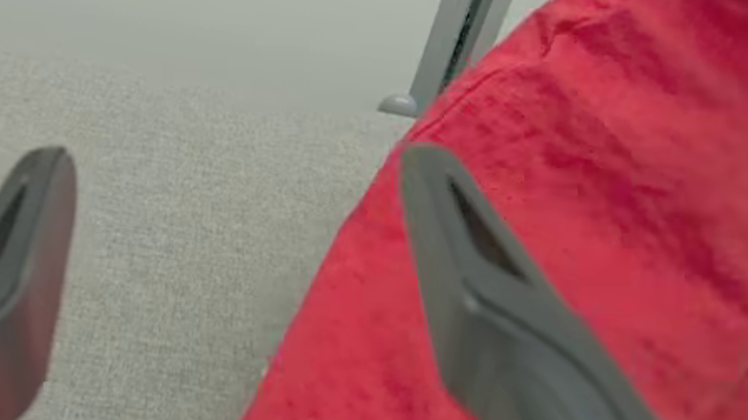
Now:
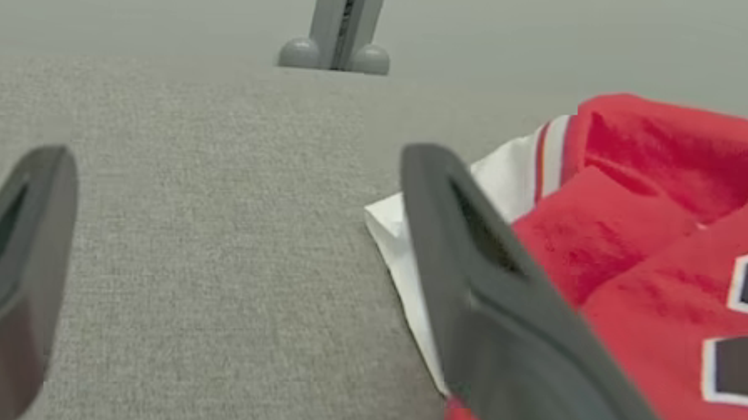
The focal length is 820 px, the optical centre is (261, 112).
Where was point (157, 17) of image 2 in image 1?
[271, 58]
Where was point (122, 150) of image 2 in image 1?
[246, 160]
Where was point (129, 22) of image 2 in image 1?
[244, 60]
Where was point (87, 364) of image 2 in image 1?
[212, 319]
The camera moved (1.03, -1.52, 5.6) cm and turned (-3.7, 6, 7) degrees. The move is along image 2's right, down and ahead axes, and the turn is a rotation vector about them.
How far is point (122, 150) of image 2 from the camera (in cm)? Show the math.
In image 1: (246, 160)
Lens distortion: small
With the camera's turn undone = (246, 160) rotated by (3.7, -6, -7) degrees = (163, 114)
Parallax in x = 163 − 122 = 41 px
Pixels from centre = 163 − 261 = -98 px
Depth = (focal length × move right − pixels from centre × move ahead) ÷ parallax = (820 × 1.03 − (-98) × 5.6) ÷ 41 = (844.6 − (-548.8)) ÷ 41 = 1393.4 ÷ 41 = 34.0 cm
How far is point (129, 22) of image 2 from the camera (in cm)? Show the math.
In image 1: (244, 60)
Lens distortion: small
With the camera's turn undone = (244, 60) rotated by (3.7, -6, -7) degrees = (148, 14)
Parallax in x = 148 − 129 = 19 px
Pixels from centre = 148 − 261 = -113 px
Depth = (focal length × move right − pixels from centre × move ahead) ÷ parallax = (820 × 1.03 − (-113) × 5.6) ÷ 19 = (844.6 − (-632.8)) ÷ 19 = 1477.4 ÷ 19 = 77.8 cm
